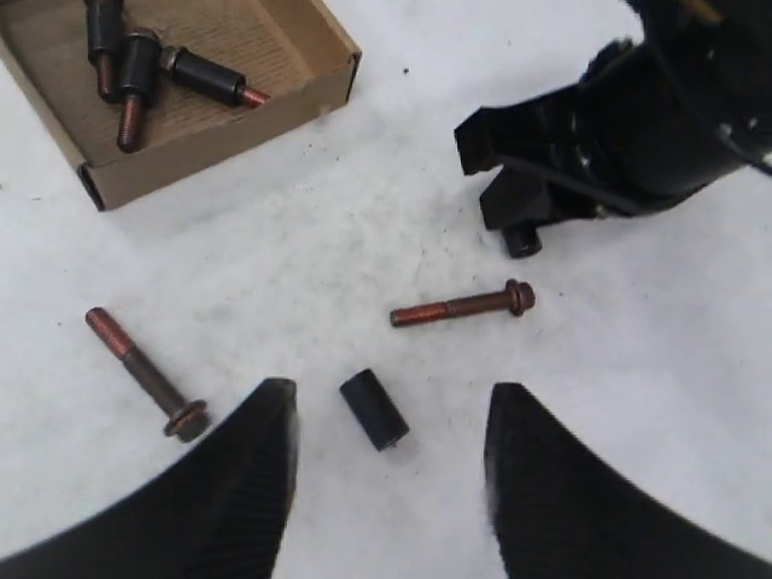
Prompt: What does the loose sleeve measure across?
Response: 0.017 meters

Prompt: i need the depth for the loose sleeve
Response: 0.265 meters

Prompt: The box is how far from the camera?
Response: 0.297 meters

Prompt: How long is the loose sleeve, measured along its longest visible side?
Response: 0.034 meters

